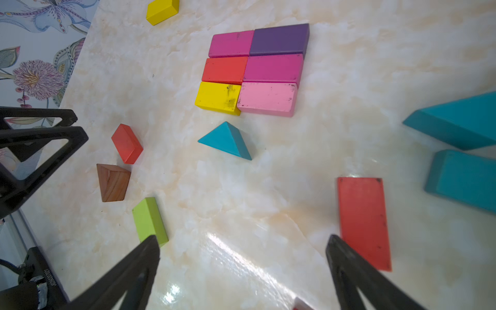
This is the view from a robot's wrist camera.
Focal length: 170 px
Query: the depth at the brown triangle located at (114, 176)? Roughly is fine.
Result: 10 in
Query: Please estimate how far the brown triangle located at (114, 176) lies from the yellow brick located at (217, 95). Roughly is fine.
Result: 7 in
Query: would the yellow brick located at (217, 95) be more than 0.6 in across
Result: yes
